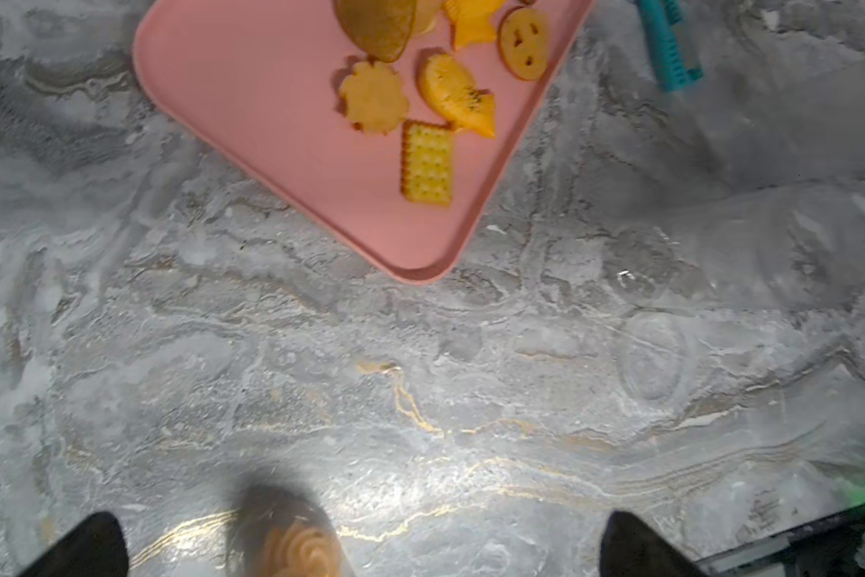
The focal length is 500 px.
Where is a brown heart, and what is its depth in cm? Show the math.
Location: (373, 2)
Edges: (336, 11), (415, 11)
Span in the image = 415 - 336 = 79 px
Physical span ≈ 4.8 cm
Depth = focal length · physical span / span in the image = 500 · 4.8 / 79 = 30.4 cm
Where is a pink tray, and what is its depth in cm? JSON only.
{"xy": [245, 48], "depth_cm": 29.1}
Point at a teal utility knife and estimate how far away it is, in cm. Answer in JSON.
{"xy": [665, 24], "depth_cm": 37.9}
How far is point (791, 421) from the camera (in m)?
0.40
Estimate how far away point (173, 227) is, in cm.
27.6
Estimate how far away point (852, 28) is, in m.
0.46
